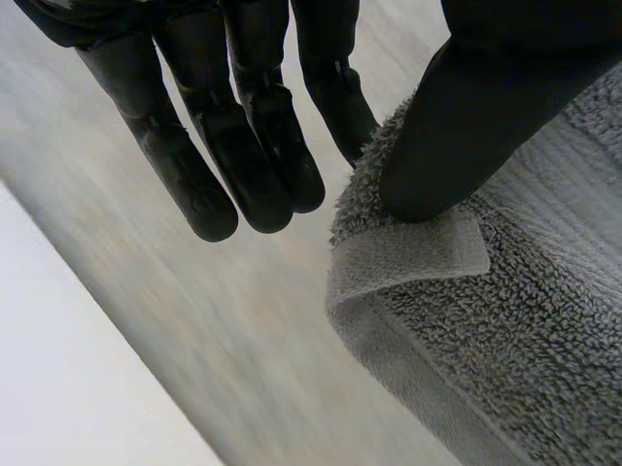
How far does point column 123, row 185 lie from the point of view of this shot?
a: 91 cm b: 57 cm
b

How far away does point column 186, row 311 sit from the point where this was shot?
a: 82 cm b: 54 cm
b

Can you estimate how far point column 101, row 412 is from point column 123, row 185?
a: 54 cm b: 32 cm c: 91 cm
b

